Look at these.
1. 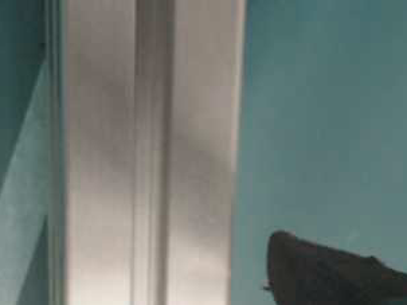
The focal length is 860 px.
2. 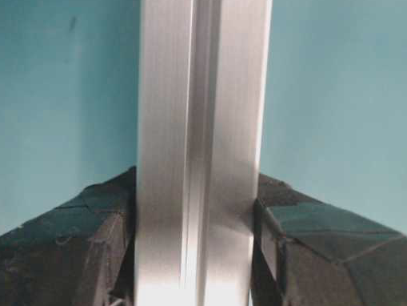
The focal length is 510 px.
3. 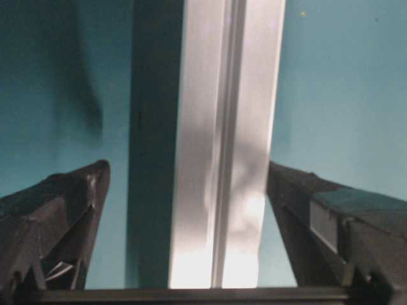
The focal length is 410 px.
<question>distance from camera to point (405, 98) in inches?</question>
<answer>It's 7 in away.</answer>
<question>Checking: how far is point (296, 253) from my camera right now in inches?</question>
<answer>About 5 in from the camera.</answer>
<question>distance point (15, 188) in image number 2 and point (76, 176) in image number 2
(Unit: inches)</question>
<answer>Roughly 1 in.</answer>
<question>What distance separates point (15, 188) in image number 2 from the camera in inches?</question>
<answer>I'd say 9 in.</answer>
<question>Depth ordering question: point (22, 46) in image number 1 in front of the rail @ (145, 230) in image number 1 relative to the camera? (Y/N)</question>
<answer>N</answer>
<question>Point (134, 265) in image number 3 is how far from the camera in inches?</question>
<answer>It's roughly 8 in from the lens.</answer>
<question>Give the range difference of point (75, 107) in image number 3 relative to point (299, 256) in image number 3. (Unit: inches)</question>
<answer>Point (75, 107) in image number 3 sits 2 in further back.</answer>
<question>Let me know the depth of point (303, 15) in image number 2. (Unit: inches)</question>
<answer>9 in, roughly.</answer>
